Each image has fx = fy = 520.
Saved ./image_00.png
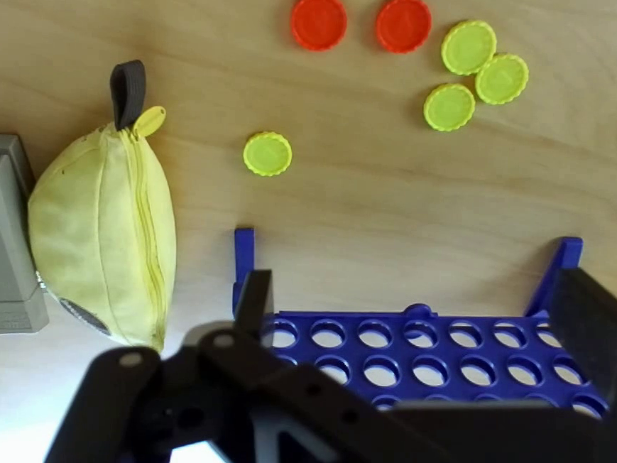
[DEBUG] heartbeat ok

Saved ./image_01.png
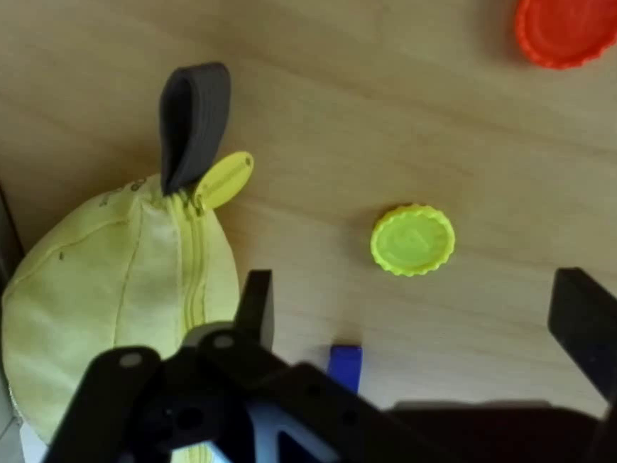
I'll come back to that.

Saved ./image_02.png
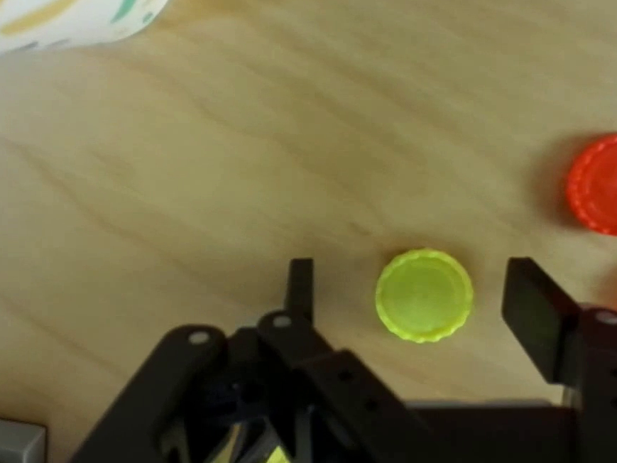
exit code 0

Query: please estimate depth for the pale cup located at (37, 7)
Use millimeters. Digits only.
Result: 86
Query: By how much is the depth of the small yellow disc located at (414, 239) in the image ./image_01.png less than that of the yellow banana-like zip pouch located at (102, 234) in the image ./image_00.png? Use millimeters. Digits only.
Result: 132
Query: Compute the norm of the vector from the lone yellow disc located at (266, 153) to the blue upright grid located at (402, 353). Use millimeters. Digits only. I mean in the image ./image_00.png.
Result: 169
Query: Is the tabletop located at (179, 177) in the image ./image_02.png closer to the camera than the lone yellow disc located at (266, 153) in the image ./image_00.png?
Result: yes
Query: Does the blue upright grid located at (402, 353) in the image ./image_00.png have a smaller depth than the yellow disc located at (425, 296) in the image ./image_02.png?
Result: no
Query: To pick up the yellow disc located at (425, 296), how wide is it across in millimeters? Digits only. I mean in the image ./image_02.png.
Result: 32
